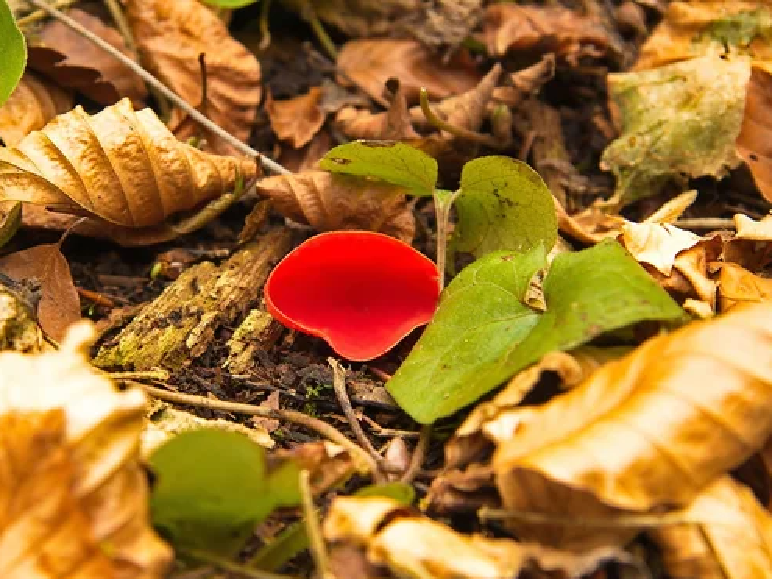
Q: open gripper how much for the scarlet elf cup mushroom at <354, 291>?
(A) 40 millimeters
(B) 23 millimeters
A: A
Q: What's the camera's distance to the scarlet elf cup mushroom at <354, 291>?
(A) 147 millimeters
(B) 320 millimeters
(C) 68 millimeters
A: B
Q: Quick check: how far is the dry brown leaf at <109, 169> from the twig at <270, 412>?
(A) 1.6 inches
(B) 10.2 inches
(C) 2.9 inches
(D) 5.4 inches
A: C
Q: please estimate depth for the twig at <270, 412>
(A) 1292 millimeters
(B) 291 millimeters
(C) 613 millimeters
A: B
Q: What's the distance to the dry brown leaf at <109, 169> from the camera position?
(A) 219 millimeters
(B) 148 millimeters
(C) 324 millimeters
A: C
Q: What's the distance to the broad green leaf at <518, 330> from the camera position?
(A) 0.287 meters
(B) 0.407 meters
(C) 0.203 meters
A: A
